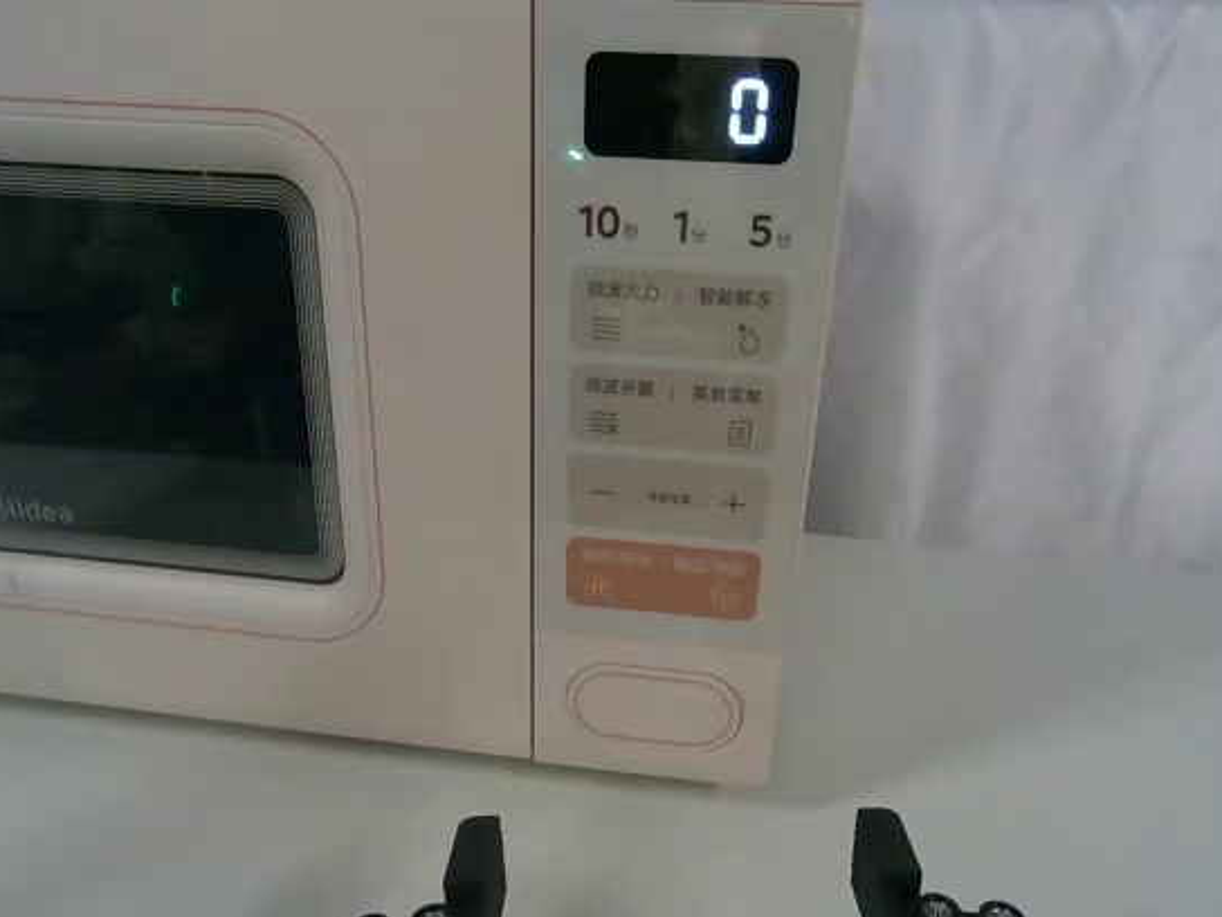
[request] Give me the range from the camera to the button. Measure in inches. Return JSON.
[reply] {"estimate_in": 11.4}
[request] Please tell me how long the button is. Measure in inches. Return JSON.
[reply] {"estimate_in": 2.2}
